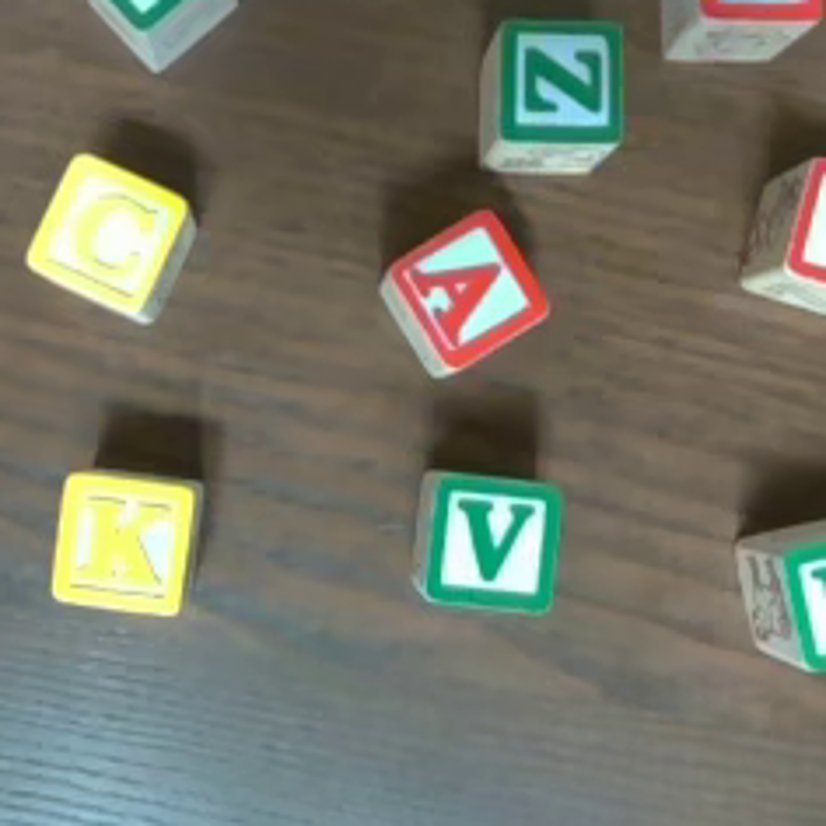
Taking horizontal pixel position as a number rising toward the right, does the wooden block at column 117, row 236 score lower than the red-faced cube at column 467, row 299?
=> Yes
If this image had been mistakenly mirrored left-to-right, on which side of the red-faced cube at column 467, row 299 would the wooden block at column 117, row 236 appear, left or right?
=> Right
